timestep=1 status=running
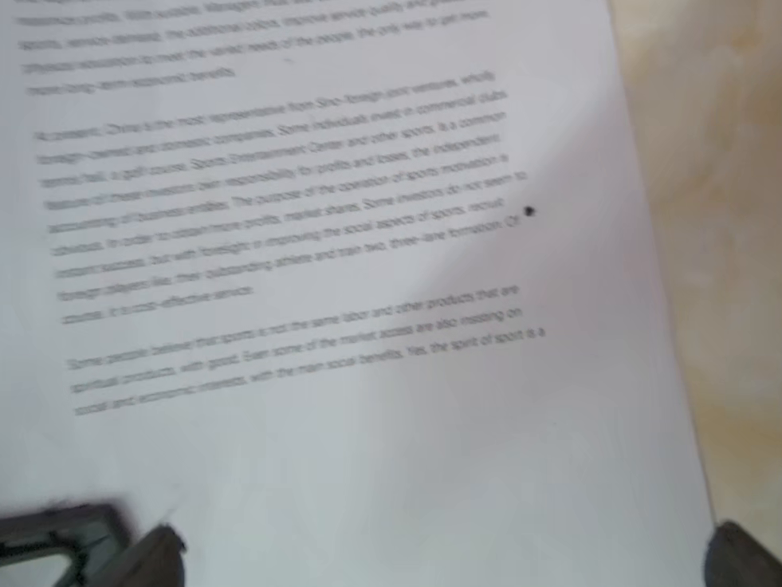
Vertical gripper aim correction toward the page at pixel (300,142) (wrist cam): up
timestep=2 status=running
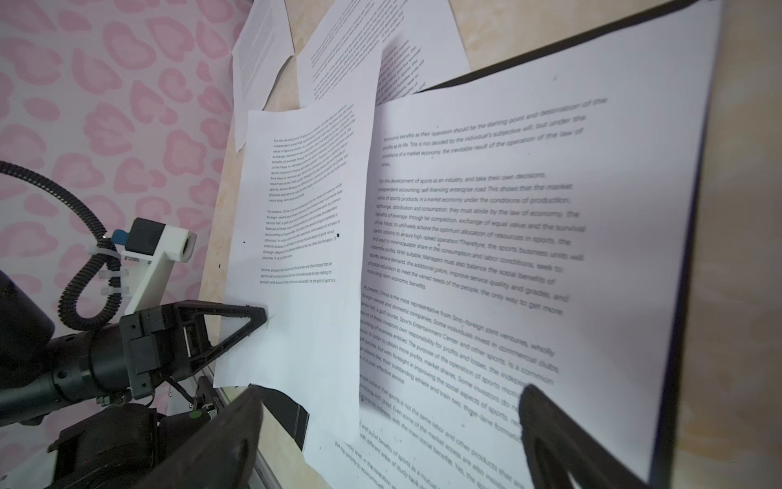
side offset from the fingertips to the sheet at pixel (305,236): left: 3.3in
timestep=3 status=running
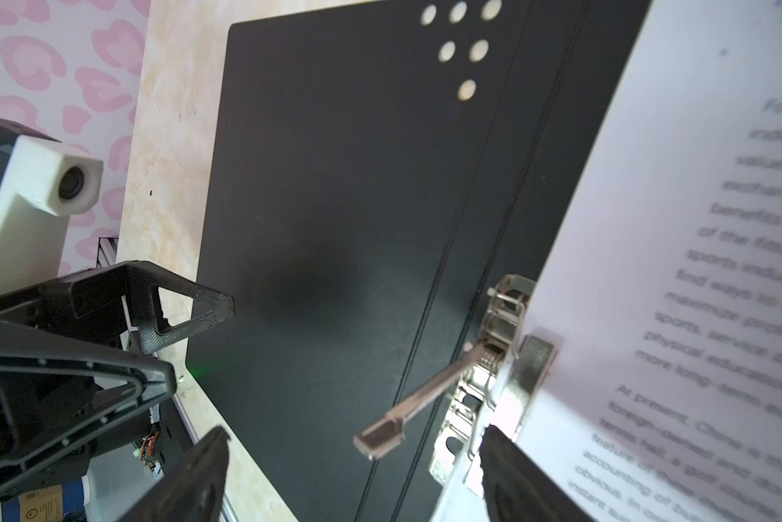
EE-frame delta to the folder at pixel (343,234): left: 0.1in, then up: 1.0in, then forward: 4.2in
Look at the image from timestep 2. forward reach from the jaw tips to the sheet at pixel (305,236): 7.8in
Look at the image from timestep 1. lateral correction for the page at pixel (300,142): left: 1.6in
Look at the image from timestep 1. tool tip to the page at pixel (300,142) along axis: 3.7in
